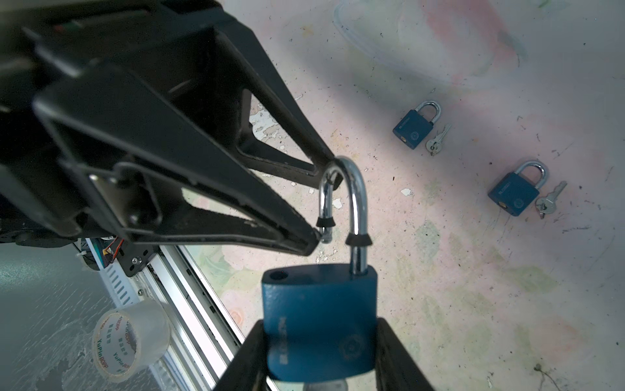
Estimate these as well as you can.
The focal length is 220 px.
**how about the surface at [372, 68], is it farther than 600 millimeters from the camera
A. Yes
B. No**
B

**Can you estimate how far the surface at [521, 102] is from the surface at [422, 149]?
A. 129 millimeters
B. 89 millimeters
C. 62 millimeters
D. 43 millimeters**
A

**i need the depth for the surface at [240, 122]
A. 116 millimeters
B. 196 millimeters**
A

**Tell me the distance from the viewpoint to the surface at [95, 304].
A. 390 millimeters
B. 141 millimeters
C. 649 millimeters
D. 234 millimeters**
A

